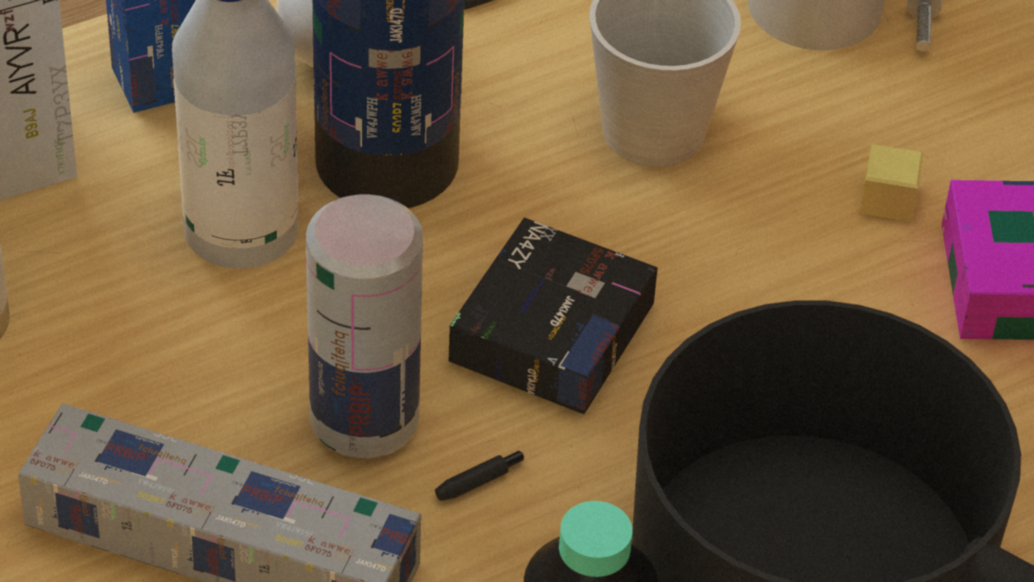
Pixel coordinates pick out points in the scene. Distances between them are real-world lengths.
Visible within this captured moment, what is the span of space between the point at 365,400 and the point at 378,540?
77mm

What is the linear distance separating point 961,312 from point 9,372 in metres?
0.474

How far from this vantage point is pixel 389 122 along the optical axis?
57.68 inches

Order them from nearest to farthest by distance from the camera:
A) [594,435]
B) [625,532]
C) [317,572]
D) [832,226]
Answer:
1. [625,532]
2. [317,572]
3. [594,435]
4. [832,226]

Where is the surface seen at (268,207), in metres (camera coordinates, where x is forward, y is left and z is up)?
(1.454, 0.124, 0.042)

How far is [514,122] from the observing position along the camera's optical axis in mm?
1560

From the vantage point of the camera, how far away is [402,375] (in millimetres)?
1359

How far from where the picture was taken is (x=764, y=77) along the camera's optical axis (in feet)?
5.222

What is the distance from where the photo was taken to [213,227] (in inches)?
57.49

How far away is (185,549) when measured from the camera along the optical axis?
1329 millimetres

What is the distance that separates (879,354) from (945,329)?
117 millimetres

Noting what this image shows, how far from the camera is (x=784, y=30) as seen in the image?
1.606 meters

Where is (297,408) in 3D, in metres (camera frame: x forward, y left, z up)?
(1.417, 0.107, -0.057)

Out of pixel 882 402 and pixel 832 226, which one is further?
pixel 832 226

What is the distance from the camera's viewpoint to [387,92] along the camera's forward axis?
145.0cm

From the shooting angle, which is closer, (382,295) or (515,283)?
(382,295)

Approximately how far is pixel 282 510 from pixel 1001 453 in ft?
1.072
